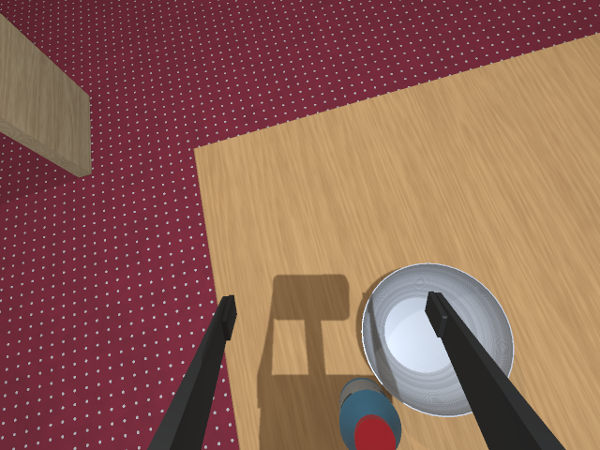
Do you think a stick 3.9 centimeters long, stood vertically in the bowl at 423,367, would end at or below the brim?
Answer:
yes
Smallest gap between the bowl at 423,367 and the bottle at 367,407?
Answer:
0.5 centimeters
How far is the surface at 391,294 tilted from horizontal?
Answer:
52°
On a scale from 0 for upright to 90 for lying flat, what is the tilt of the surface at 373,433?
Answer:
90°
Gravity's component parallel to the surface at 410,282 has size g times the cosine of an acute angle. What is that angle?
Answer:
34°
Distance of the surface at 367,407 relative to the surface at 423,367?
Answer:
12.9 centimeters
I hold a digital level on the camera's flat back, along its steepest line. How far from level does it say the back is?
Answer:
19°
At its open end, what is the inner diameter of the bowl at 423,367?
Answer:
14.3 centimeters
